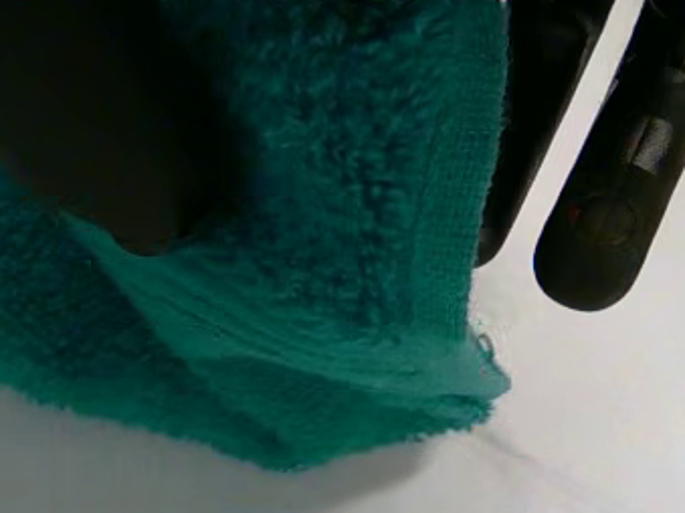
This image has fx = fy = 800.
Depth estimate for the surface at x=621, y=445, please. (Unit: metres)
Approximately 0.24 meters.
If I'm looking through this camera, how far away is the surface at x=445, y=447, in metres?
Approximately 0.20 meters.
At what distance from the camera does the surface at x=65, y=404 appear, in metres?
Approximately 0.15 meters.
Distance between the surface at x=7, y=501 and the surface at x=298, y=477 please
(Unit: metres)
Approximately 0.06 meters.
Of the two, the surface at x=679, y=505 and the surface at x=298, y=477, which one is farther back?
The surface at x=679, y=505.
How much extra distance from the camera does the surface at x=605, y=421 have compared with the surface at x=7, y=501, in metres?
Approximately 0.11 meters.
